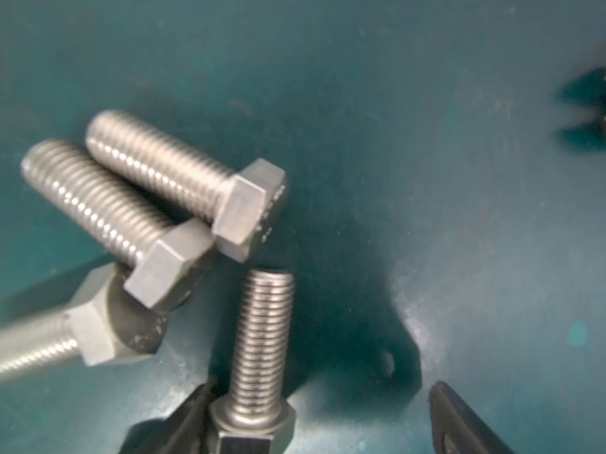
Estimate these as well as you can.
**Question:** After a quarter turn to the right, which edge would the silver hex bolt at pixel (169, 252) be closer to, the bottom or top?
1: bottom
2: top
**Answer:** 2

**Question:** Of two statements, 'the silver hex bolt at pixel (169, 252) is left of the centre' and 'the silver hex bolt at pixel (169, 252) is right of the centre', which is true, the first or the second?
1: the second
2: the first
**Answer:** 2

